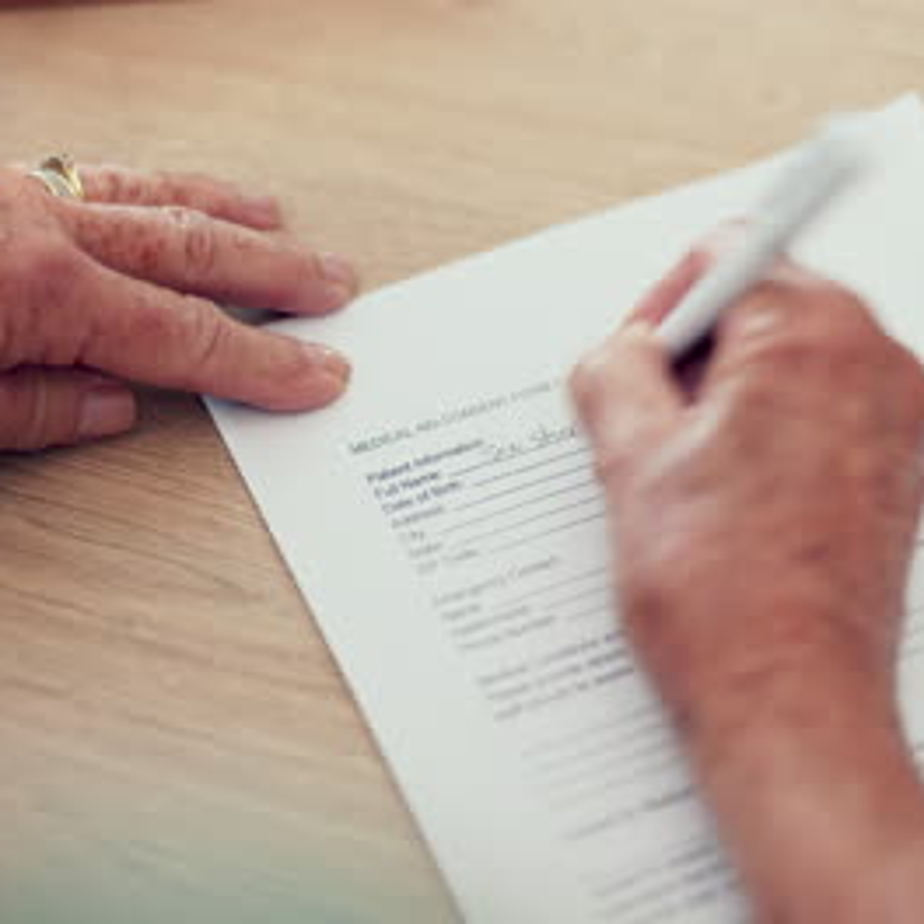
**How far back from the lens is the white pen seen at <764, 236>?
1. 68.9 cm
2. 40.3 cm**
1.

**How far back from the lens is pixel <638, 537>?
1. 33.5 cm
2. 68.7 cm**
2.

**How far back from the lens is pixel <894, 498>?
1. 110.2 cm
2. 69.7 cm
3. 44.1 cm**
2.

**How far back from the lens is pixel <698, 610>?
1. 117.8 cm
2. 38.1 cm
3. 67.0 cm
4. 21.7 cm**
3.

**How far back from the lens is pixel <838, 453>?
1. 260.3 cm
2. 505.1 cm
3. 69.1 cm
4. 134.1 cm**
3.

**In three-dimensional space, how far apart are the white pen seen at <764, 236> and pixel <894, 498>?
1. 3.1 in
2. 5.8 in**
1.

